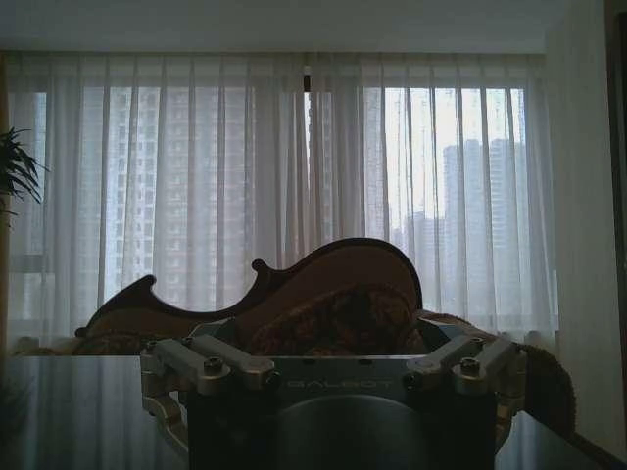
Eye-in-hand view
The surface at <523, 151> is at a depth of 2.56 metres.
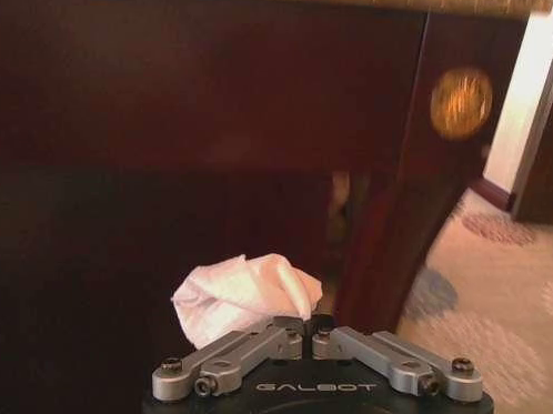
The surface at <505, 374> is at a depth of 1.03 metres.
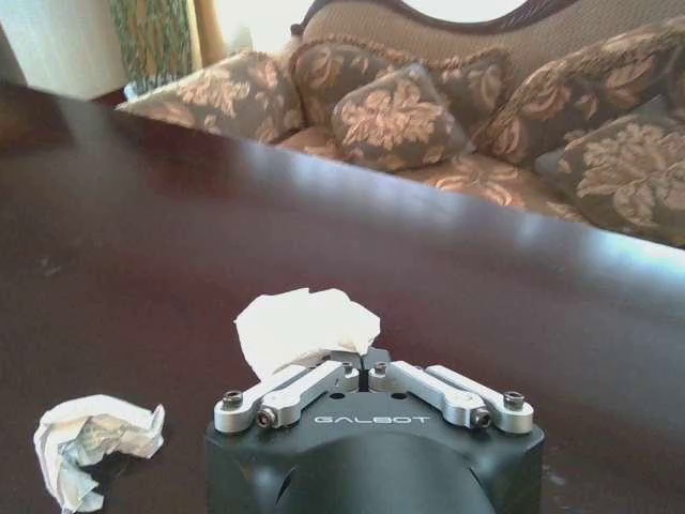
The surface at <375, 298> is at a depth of 0.29 metres.
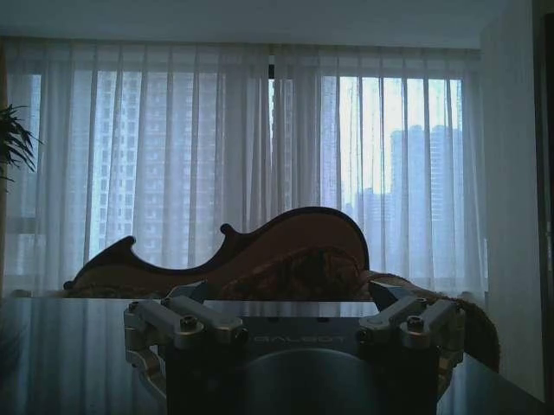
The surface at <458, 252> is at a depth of 2.53 metres.
